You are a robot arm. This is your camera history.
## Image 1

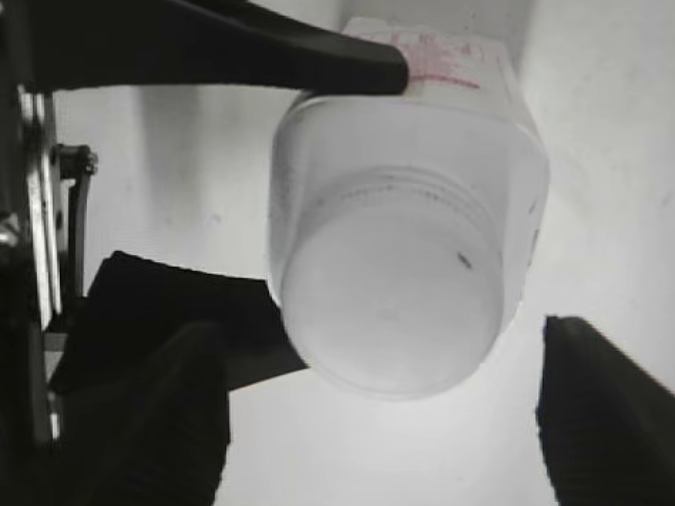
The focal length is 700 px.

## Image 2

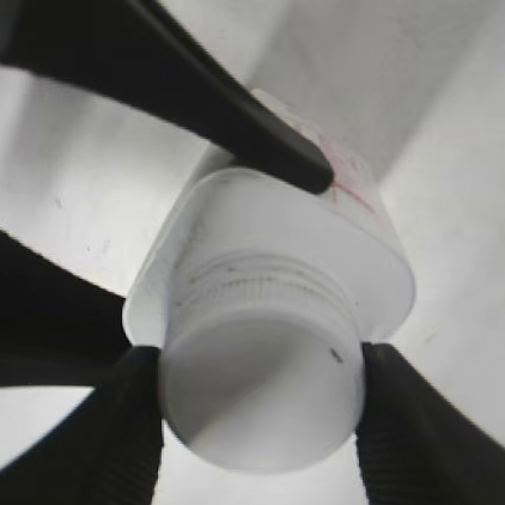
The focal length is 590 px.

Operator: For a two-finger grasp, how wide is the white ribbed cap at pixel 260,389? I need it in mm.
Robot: 35 mm
